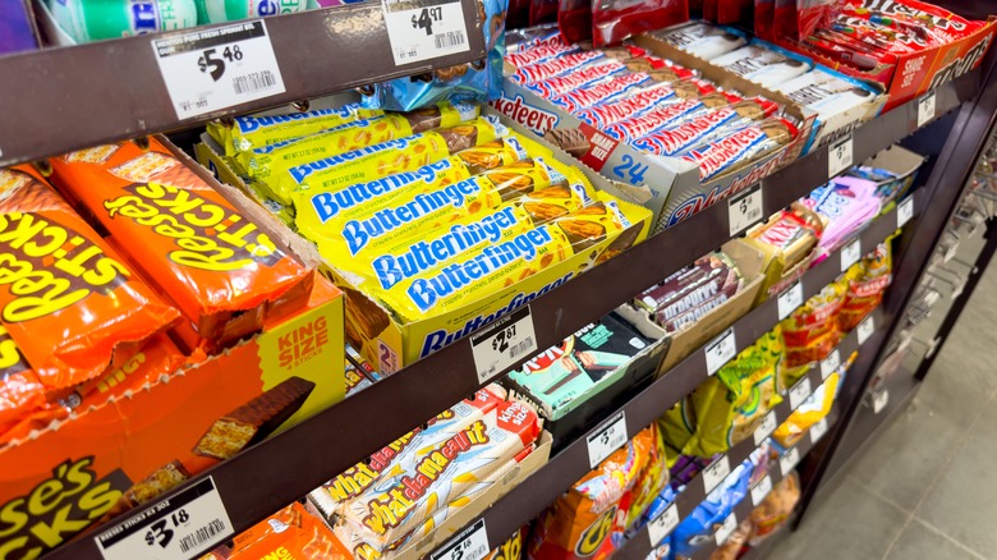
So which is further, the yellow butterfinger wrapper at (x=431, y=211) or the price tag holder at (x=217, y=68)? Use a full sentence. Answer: Ranking the yellow butterfinger wrapper at (x=431, y=211) and the price tag holder at (x=217, y=68) by depth, the farther comes out as the yellow butterfinger wrapper.
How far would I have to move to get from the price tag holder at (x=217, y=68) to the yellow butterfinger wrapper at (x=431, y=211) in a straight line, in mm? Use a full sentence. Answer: From the price tag holder at (x=217, y=68) to the yellow butterfinger wrapper at (x=431, y=211) it is 253 millimeters.
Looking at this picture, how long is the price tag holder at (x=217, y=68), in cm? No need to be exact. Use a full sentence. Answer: Judging from the image, the price tag holder at (x=217, y=68) is about 6 centimeters long.
